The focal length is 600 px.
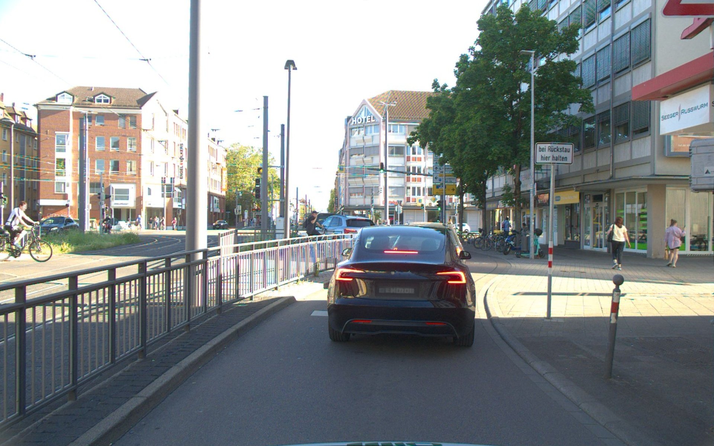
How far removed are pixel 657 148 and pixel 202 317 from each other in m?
23.3

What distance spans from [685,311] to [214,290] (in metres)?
7.83

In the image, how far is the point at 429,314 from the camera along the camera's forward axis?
6742 millimetres

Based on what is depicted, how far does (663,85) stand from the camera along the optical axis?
8777 mm

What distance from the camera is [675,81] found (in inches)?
334

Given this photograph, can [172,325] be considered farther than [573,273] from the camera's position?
No

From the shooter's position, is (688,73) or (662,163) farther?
(662,163)

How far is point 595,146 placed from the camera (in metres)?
31.3

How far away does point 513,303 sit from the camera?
11.0 m

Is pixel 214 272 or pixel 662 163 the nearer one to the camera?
pixel 214 272

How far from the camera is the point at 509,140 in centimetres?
2935

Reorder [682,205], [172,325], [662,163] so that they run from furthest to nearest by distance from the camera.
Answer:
1. [682,205]
2. [662,163]
3. [172,325]

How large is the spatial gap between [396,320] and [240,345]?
198 cm

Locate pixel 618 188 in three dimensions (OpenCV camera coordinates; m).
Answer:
(12.25, -1.41, 28.76)

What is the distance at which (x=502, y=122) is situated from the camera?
94.2 feet

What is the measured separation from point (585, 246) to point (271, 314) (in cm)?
2700

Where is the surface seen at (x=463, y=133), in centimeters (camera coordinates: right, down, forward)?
(474, -388, 2834)

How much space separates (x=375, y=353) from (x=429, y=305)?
0.79 meters

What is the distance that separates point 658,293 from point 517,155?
58.3 feet

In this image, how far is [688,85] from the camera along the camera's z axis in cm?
854

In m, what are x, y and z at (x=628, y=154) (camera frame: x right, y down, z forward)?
(12.36, -2.90, 27.96)

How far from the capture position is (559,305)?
10937 mm

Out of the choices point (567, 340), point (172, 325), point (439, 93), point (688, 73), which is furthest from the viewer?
point (439, 93)
